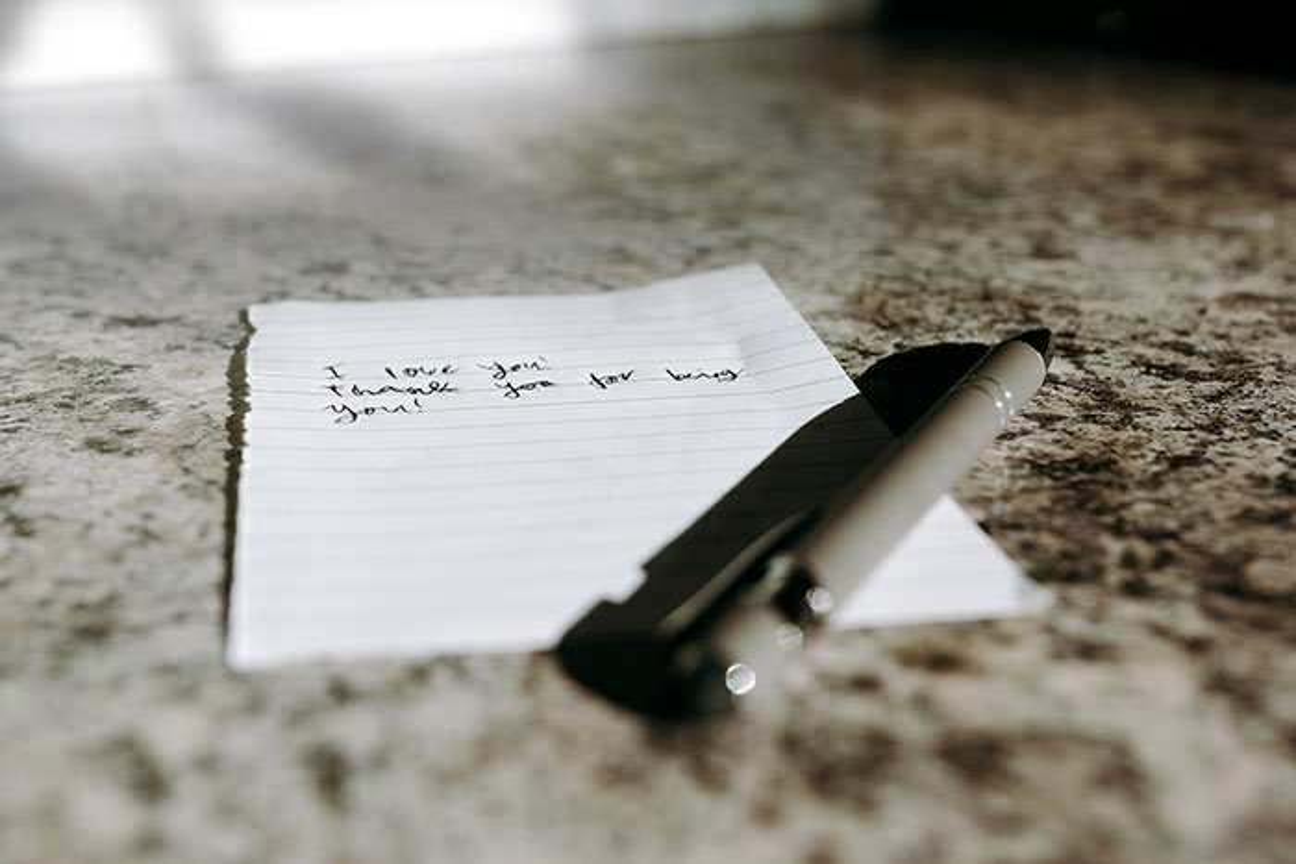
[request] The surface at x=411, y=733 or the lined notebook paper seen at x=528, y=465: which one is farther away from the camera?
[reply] lined notebook paper seen at x=528, y=465
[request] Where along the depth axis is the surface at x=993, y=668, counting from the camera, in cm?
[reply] 22.4
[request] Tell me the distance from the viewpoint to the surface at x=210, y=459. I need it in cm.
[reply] 27.3
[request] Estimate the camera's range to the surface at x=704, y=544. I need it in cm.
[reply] 24.7
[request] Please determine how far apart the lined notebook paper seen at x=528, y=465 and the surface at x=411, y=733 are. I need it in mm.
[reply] 64
